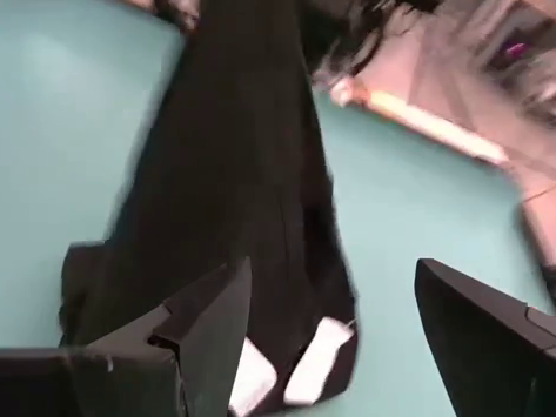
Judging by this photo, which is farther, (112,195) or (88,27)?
(88,27)

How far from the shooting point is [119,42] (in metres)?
0.53

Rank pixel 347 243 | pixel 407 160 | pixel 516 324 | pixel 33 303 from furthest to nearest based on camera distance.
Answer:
pixel 407 160 → pixel 347 243 → pixel 33 303 → pixel 516 324

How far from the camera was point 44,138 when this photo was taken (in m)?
0.38

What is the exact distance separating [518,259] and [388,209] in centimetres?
21.1

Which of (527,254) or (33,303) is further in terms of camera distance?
(527,254)

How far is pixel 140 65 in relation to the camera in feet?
1.69

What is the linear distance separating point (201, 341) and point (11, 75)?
475 mm

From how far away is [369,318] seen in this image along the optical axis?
0.37m

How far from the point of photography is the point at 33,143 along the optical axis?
0.37m

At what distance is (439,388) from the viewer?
33.8cm

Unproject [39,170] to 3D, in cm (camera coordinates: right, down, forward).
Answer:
(-21.9, -3.5, 35.9)

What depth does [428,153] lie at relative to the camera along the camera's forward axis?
641 millimetres

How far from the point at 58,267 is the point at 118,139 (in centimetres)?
15.8

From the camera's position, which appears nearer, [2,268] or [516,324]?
[516,324]

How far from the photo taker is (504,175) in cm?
67.9

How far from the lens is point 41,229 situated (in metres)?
0.32

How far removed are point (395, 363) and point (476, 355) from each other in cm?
29.8

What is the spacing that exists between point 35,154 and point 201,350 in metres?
0.38

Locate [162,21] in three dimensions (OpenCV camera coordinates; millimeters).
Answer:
(-181, -296, 607)

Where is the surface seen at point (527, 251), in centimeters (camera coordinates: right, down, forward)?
(37.0, 6.5, 53.8)

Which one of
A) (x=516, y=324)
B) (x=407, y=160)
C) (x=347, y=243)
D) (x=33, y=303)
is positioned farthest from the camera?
(x=407, y=160)

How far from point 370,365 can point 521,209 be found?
1.506 feet
